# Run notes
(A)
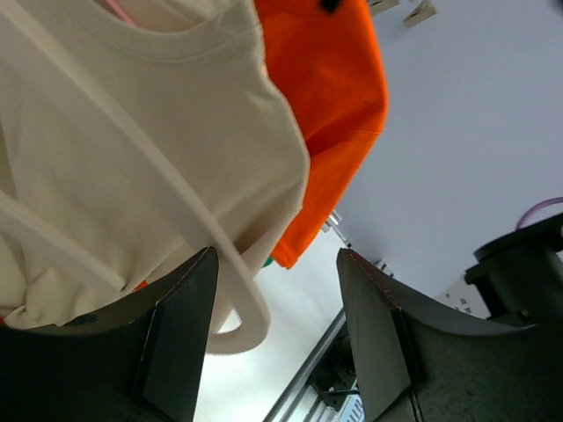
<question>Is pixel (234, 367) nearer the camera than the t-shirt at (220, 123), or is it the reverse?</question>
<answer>the t-shirt at (220, 123)</answer>
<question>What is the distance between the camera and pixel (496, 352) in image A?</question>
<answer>about 4.6cm</answer>
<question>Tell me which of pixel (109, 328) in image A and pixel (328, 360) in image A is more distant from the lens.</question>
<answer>pixel (328, 360) in image A</answer>
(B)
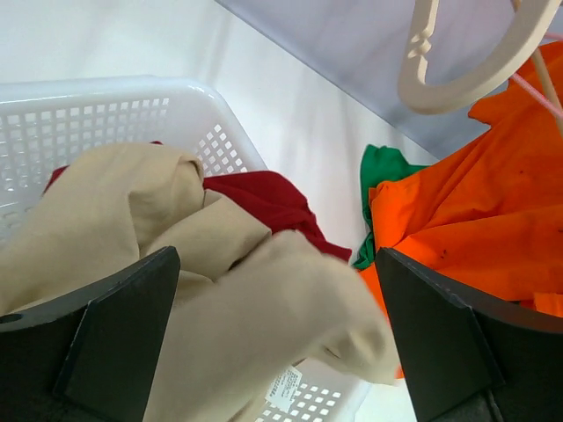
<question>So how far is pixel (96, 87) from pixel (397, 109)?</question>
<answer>about 66.8cm</answer>
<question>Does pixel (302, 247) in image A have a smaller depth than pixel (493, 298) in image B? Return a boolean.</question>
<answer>false</answer>
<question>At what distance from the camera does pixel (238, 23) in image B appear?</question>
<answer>about 60.7cm</answer>
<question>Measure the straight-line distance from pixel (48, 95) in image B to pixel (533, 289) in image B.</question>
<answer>about 51.8cm</answer>
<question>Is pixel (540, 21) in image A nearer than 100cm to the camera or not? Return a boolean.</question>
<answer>true</answer>
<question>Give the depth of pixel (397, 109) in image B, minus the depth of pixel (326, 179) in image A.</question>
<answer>46.2cm</answer>
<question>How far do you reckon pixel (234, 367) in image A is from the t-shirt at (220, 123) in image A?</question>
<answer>about 37.1cm</answer>
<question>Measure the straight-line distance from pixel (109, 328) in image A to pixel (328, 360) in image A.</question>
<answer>about 56.9cm</answer>
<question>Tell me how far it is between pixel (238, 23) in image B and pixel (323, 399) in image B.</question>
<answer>about 60.1cm</answer>
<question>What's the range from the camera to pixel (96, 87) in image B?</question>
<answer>about 27.3cm</answer>
